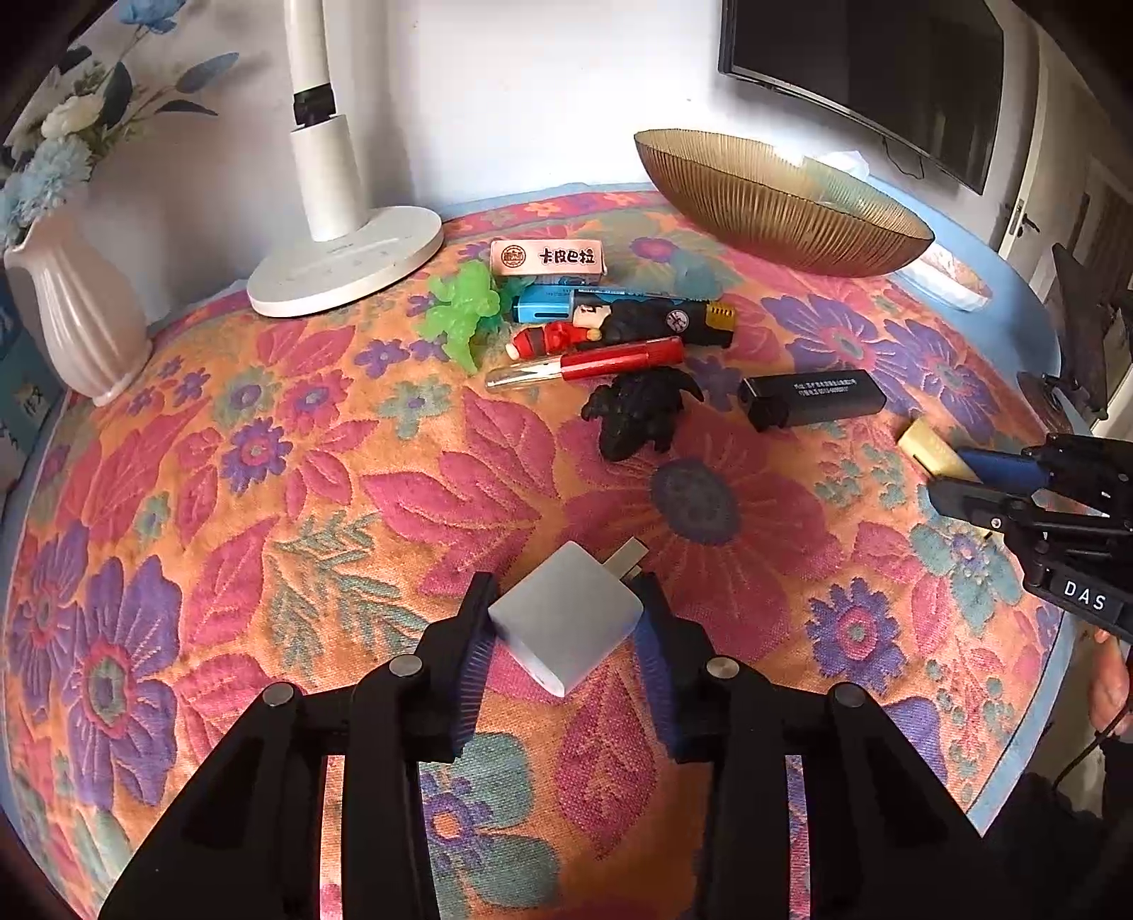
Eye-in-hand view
If a scanner read this picture from top to bottom, which of the white plug charger at (567, 623) or the red pen at (610, 358) would get scanned first?
Answer: The red pen.
If the gripper always grabs whichever remaining object is closest to the camera, would it grab the white plug charger at (567, 623) later than the red pen at (610, 358)?
Answer: No.
